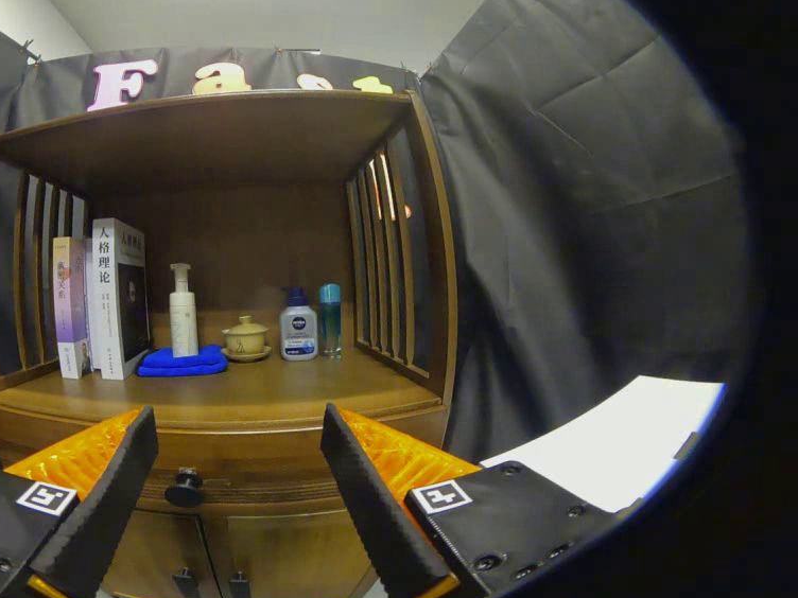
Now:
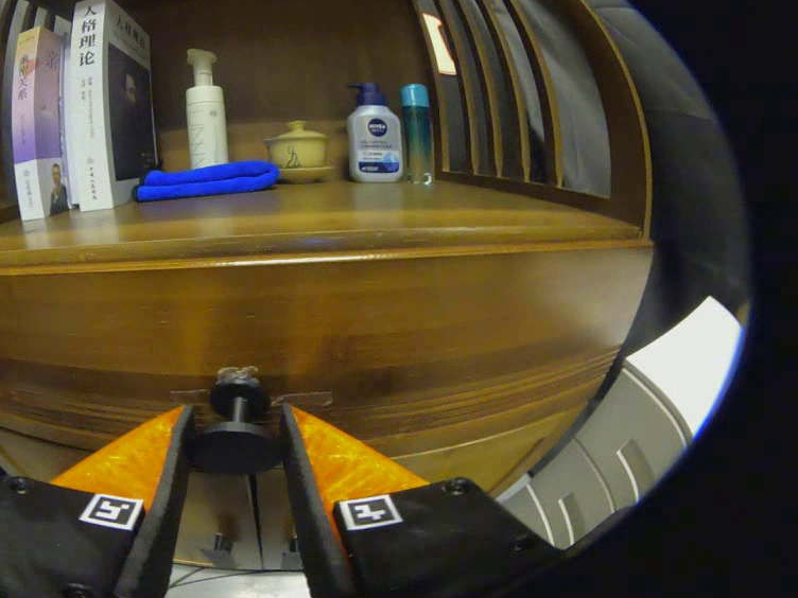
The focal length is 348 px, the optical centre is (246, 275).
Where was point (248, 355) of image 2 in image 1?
[194, 471]
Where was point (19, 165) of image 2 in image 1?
[61, 344]
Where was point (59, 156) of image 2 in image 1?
[86, 338]
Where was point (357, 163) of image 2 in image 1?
[284, 349]
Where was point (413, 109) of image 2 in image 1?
[327, 305]
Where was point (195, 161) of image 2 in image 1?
[175, 347]
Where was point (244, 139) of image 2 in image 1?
[210, 325]
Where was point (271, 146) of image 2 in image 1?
[226, 337]
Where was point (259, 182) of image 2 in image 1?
[215, 368]
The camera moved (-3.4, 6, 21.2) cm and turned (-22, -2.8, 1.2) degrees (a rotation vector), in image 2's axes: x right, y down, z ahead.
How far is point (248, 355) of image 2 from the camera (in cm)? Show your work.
Same point in image 1: (194, 471)
Lens distortion: too large to triangulate
Estimated depth ~ 14.8 cm
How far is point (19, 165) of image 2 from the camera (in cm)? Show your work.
Same point in image 1: (61, 344)
Lens distortion: too large to triangulate
Estimated depth ~ 26.2 cm
